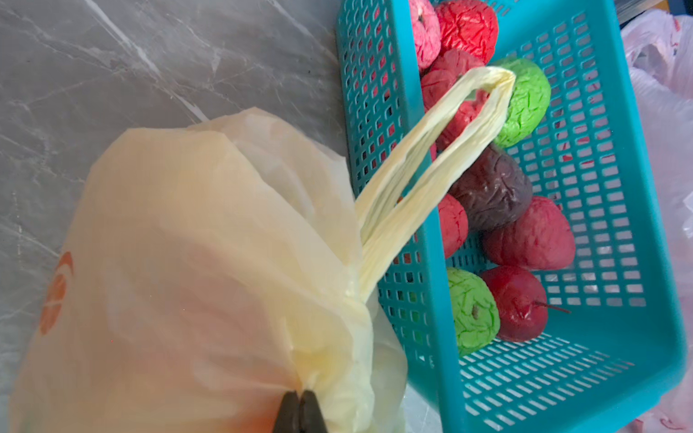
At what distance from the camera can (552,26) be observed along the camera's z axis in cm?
34.7

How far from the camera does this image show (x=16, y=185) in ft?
0.482

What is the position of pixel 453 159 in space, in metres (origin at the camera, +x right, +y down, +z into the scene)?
(0.047, -0.024, 0.150)

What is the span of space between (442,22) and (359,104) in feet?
0.348

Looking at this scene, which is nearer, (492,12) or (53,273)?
(53,273)

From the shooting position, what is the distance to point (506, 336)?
0.926 feet

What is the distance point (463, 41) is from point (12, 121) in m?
0.323

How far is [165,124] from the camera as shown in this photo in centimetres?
19.5

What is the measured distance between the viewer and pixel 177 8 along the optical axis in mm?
214

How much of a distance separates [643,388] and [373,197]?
0.800ft

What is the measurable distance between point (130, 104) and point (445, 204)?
0.743ft

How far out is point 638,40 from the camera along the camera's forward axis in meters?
0.400

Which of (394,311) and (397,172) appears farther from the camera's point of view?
(394,311)

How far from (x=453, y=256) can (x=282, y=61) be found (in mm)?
230

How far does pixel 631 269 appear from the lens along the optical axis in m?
0.300

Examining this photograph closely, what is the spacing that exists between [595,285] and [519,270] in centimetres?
8.2

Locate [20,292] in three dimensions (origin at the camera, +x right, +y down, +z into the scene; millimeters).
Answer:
(-176, 38, 140)

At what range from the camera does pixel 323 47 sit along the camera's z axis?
0.278m

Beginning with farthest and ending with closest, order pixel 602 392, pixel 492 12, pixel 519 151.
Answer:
pixel 519 151
pixel 492 12
pixel 602 392

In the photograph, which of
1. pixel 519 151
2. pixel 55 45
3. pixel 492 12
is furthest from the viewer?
pixel 519 151

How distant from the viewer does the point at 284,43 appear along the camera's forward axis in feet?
0.842

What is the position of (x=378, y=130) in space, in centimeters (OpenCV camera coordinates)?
(2.0, -5.4, 21.4)
